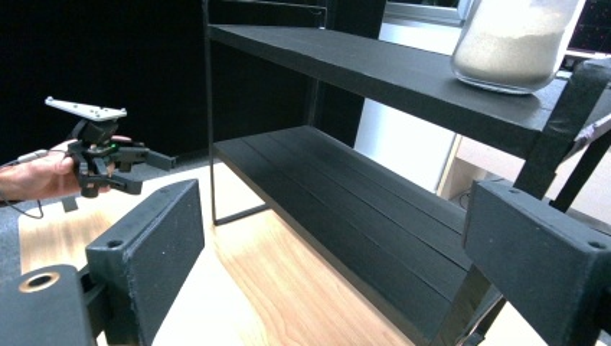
how far apart the point at column 98, row 152 and the point at column 103, row 149
[cm]

That's roughly 1.4 cm.

Give me the range from the camera to the point at column 203, row 263. [cm]

60.1 cm, roughly.

How far is the point at column 203, row 263 located from the point at column 418, row 30, in cm?

roughly 156.6 cm

Can you tell how far the point at column 418, row 30 is from the camera, in cm?

Estimated at 161.1 cm.

Find the distance between the point at column 98, row 152 and the camera. [cm]

Around 54.5 cm.

Check which of the point at column 434, row 25 and the point at column 172, row 319 is farther from the camera.

The point at column 434, row 25 is further away.

How far does the camera sit from the point at column 28, row 165, in cm?

The camera is 51.2 cm from the point at column 28, row 165.

Less than 30 cm from the camera: is that where the point at column 103, row 149 is?

no

